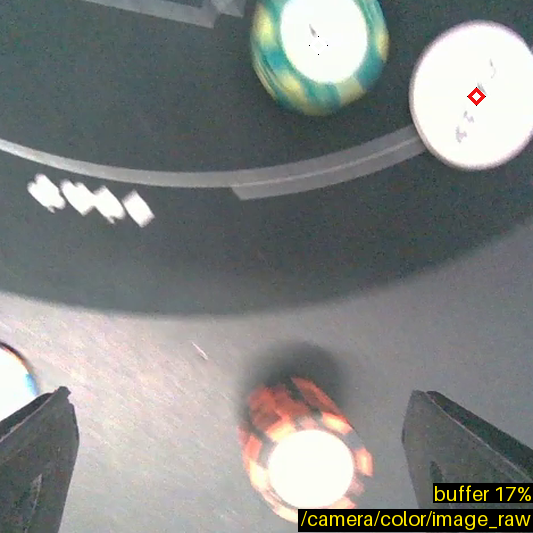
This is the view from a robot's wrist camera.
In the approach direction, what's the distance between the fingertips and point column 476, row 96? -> 9.8 cm
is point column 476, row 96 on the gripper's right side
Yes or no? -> yes
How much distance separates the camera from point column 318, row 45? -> 13.8 cm
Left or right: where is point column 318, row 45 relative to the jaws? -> right
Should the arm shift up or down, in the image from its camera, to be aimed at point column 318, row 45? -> up
